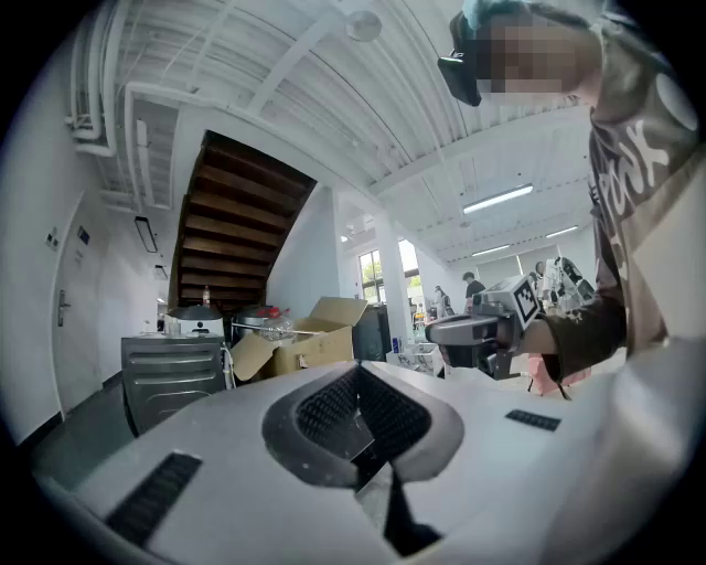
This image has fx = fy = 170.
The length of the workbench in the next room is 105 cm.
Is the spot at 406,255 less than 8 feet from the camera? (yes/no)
no
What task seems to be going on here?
Handling or setting up hand-held grippers
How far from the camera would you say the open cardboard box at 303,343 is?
3.0 feet
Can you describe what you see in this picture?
In a white room with a dark staircase, a person in a brown top holds a grey device with a black-and-white patterned cube on it, while an open cardboard box and other people are in the background.
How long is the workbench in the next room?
The workbench in the next room is 105 cm long.
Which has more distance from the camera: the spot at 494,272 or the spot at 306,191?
the spot at 494,272
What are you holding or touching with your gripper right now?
My gripper doesn't appear to be holding anything.
